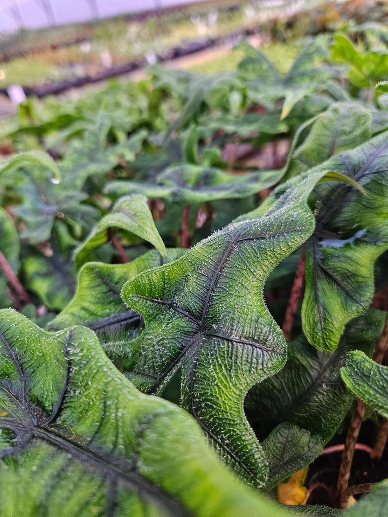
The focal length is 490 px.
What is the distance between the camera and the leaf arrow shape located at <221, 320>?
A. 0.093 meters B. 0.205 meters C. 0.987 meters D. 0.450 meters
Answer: B
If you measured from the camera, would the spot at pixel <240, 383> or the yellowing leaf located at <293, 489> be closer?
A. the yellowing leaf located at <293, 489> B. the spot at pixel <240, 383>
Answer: B
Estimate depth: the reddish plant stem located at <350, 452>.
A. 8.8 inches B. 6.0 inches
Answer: A
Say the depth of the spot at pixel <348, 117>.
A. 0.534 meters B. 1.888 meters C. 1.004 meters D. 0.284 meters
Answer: D
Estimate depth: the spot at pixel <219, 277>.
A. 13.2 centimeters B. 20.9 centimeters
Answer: B
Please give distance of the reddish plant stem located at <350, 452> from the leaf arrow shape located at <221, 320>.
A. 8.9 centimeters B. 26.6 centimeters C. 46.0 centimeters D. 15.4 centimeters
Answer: A
